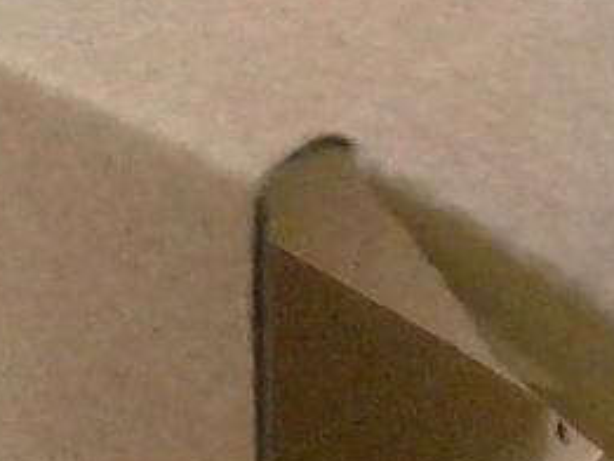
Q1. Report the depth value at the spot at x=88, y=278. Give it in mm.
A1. About 60 mm.

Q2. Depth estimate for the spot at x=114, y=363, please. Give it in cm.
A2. About 6.2 cm.

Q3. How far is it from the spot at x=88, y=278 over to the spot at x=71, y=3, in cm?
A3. About 1.8 cm.

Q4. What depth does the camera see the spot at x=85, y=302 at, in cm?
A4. About 6.1 cm.

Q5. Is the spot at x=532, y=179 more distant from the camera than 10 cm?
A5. No.

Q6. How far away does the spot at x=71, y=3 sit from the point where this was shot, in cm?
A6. About 6.2 cm.

